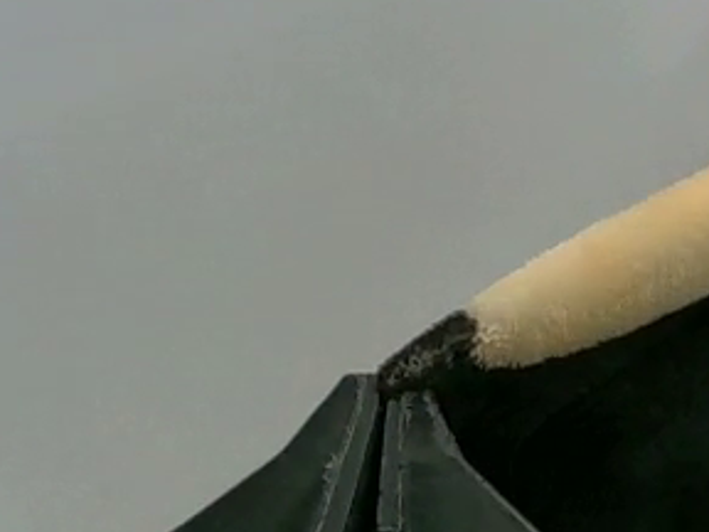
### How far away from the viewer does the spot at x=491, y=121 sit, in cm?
approx. 71.7 cm

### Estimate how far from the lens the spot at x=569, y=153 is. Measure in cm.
approx. 79.1 cm

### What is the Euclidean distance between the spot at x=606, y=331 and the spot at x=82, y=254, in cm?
approx. 44.8 cm

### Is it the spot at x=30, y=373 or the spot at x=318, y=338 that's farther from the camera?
the spot at x=318, y=338

